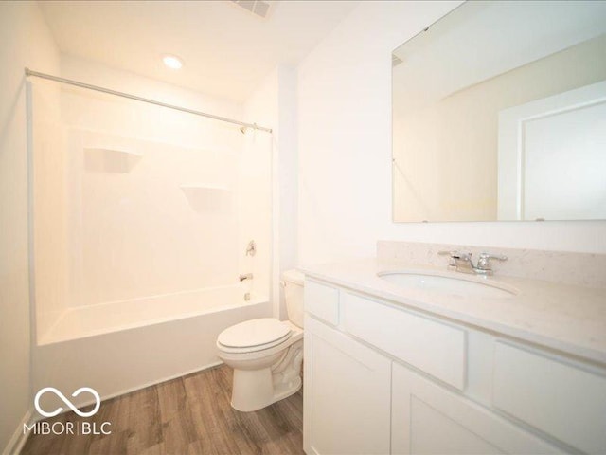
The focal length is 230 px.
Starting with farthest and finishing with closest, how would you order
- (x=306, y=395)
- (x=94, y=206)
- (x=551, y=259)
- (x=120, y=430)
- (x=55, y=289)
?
(x=94, y=206) → (x=55, y=289) → (x=120, y=430) → (x=306, y=395) → (x=551, y=259)

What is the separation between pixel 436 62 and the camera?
3.67ft

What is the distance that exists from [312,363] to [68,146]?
249cm

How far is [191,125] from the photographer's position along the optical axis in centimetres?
240

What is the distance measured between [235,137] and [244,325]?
2.05 m

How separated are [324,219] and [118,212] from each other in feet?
6.07

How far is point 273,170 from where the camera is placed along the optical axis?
2098mm

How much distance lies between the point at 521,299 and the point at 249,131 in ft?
8.16

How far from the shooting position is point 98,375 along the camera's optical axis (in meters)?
1.45

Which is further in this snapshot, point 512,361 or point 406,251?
point 406,251

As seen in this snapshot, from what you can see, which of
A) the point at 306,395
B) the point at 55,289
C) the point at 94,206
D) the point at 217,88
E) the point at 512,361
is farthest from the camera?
the point at 217,88

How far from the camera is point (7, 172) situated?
1.12 m

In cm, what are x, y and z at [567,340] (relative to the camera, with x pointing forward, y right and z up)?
(39, 45, -19)

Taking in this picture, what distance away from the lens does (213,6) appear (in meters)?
1.43

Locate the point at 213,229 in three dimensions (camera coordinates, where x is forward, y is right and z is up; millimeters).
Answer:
(2531, -986, -26)

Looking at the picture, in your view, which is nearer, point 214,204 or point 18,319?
point 18,319

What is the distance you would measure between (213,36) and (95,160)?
143 centimetres

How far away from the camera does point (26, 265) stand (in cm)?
127

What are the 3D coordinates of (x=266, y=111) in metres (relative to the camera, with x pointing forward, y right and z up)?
(2.19, -0.35, 1.10)

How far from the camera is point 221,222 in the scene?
101 inches

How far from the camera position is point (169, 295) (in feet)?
7.44

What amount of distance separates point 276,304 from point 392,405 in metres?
1.45
